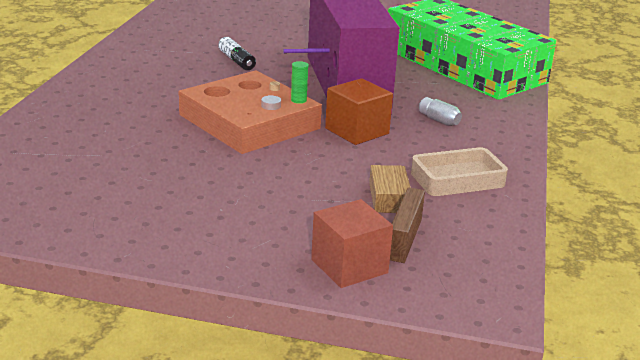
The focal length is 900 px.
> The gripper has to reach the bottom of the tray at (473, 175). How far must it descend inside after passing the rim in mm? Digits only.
12
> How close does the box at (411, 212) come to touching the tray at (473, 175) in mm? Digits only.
45
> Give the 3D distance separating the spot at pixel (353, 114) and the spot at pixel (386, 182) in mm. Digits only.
111
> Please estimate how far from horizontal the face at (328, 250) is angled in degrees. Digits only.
90
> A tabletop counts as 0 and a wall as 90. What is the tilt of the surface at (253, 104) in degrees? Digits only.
0
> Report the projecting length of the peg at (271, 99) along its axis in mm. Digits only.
7
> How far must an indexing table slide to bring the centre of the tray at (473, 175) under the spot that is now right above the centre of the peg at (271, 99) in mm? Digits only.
191
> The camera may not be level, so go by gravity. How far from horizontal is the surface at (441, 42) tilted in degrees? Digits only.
90
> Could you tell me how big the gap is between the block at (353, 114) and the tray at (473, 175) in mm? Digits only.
68
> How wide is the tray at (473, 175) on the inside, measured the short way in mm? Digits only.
40
